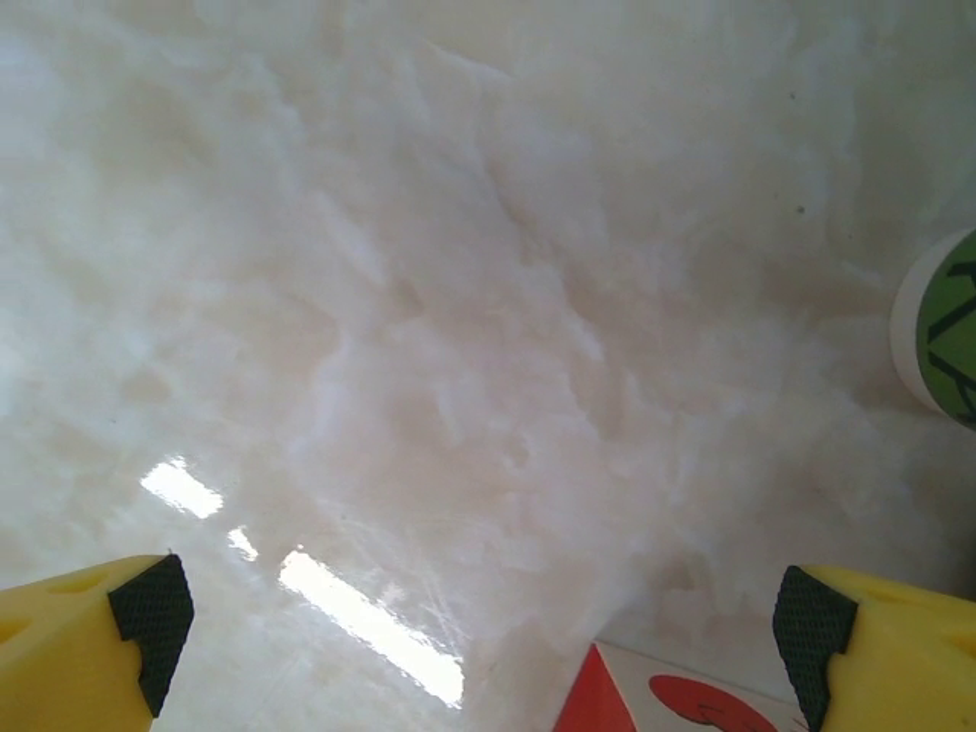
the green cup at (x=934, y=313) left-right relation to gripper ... Right.
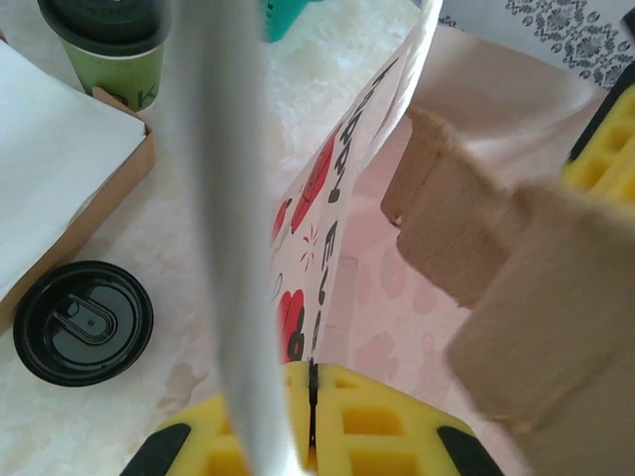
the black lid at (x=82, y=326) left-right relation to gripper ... Left.
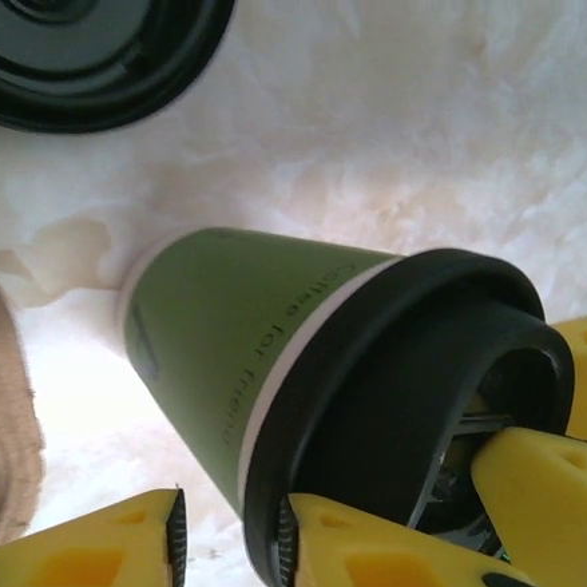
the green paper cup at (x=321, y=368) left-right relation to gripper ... Right.
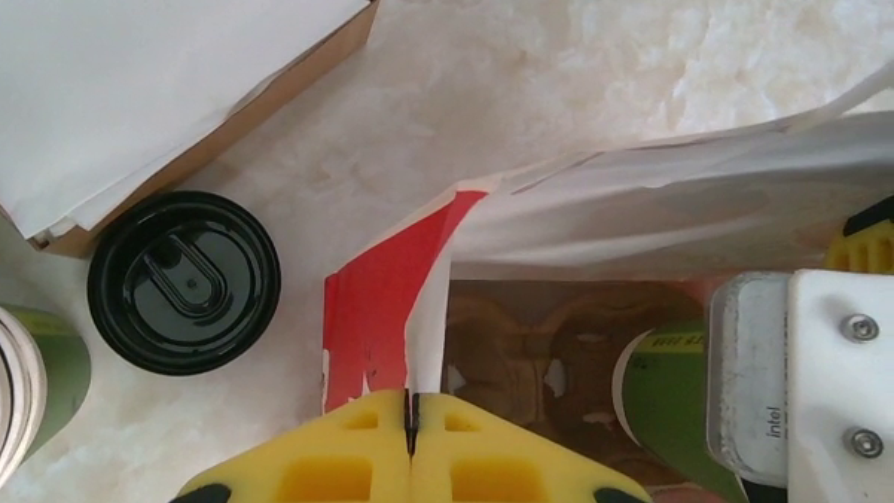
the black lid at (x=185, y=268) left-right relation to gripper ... Left.
